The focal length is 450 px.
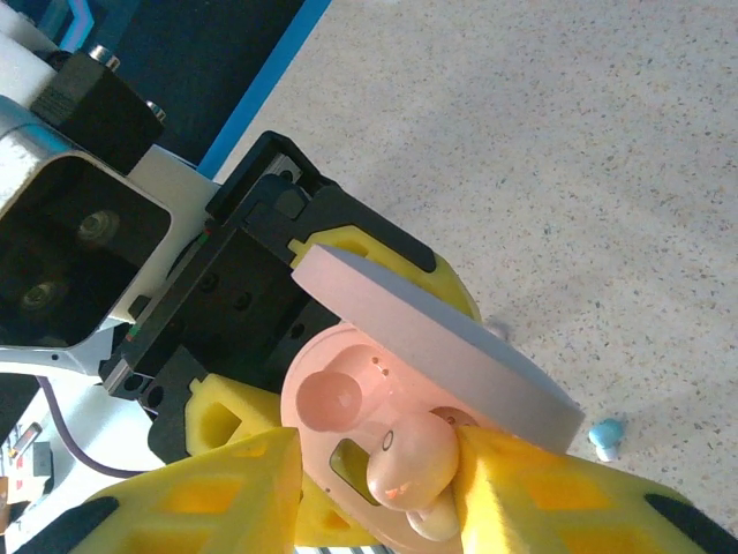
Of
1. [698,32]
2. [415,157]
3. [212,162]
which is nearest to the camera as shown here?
[698,32]

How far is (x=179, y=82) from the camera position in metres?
0.639

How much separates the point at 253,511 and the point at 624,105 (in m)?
0.407

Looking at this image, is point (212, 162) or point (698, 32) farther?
point (212, 162)

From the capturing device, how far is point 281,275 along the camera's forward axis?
145 millimetres

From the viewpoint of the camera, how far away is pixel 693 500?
274 mm

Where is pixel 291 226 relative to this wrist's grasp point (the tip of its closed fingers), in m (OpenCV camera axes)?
(-0.023, -0.050, 0.031)

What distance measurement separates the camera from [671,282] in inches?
12.17

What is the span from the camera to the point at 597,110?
369 millimetres

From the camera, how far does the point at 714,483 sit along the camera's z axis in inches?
10.66

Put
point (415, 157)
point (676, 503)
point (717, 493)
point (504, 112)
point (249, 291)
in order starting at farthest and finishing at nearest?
point (415, 157)
point (504, 112)
point (717, 493)
point (249, 291)
point (676, 503)

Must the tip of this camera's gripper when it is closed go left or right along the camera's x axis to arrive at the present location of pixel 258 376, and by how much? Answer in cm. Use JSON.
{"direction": "left", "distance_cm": 3.7}

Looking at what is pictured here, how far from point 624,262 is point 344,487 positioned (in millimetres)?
306

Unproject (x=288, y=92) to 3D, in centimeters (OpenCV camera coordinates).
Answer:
(-11.2, -25.9, 61.8)

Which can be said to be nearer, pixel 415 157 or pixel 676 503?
pixel 676 503

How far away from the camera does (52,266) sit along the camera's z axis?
0.100m

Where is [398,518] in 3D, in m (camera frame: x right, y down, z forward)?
(0.006, 0.050, 0.094)

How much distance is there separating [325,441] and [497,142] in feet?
1.244

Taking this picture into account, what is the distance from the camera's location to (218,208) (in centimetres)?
14.3

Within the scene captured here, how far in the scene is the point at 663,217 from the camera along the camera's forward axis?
1.057 feet

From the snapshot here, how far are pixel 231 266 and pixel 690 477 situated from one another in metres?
0.307

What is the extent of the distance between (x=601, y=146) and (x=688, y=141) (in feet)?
0.192

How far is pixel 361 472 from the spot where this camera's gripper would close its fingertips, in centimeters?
0.9

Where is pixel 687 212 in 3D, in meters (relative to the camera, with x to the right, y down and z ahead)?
(0.223, -0.048, 0.314)

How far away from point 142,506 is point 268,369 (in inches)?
3.27

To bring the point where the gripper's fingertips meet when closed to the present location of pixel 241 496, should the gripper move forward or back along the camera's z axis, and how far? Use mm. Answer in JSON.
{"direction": "back", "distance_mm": 30}

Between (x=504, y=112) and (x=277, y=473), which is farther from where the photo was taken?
(x=504, y=112)
